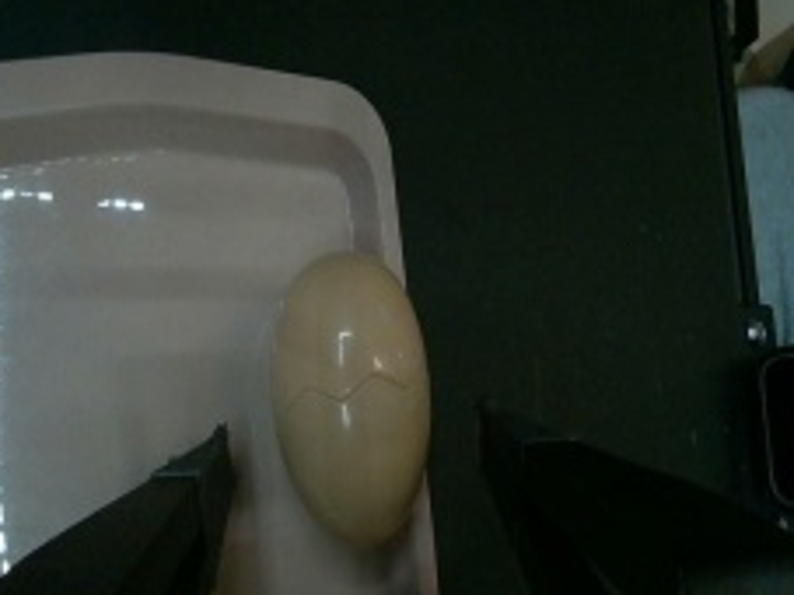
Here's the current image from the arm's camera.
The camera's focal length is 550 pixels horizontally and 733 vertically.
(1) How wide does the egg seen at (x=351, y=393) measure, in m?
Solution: 0.043 m
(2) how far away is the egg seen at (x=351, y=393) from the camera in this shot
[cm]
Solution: 14.7 cm
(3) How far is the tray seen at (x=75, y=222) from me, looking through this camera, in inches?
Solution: 6.6 in
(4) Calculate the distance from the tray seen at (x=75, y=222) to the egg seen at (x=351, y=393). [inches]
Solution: 3.8 in
